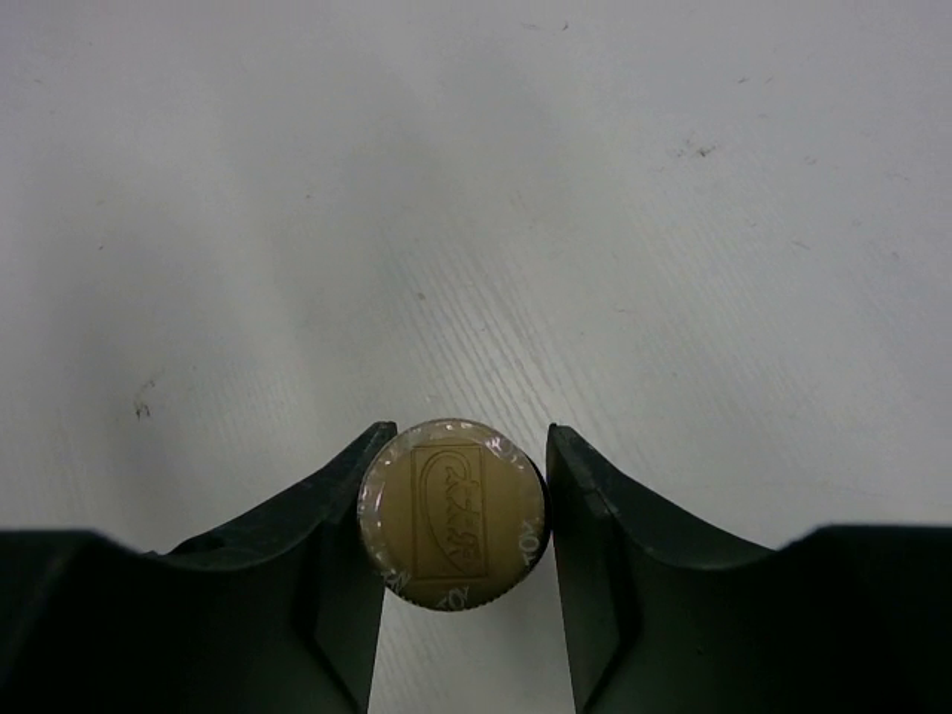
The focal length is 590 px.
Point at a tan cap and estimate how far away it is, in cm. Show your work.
Location: (451, 502)
Edges: (403, 432), (502, 593)
Span in the image = sqrt((502 - 403)^2 + (593 - 432)^2) = 189 px
True span ≈ 2.8 cm
Distance = focal length * true span / span in the image = 590 * 2.8 / 189 = 8.7 cm
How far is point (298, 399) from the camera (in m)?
0.246
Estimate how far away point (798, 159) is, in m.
0.261
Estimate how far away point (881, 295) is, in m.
0.242
